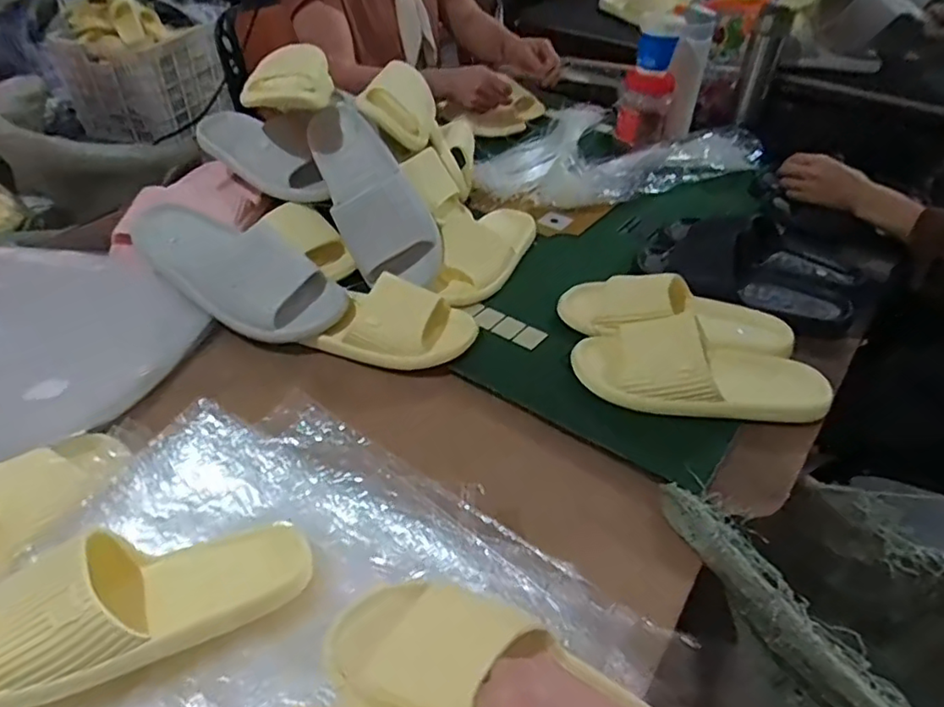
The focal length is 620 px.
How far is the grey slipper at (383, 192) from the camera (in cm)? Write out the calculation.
Opposite edges: (335, 101), (428, 287)
True size across the line of sight ≈ 26.7 cm
Size in the image = sqrt((428 - 335)^2 + (287 - 101)^2) = 208 px
Distance = focal length * true size / size in the image = 620 * 26.7 / 208 = 79.6 cm
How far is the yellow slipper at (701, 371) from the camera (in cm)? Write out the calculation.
Opposite edges: (569, 361), (828, 380)
True size across the line of sight ≈ 27.5 cm
Size in the image = sqrt((828 - 569)^2 + (380 - 361)^2) = 260 px
Distance = focal length * true size / size in the image = 620 * 27.5 / 260 = 65.6 cm
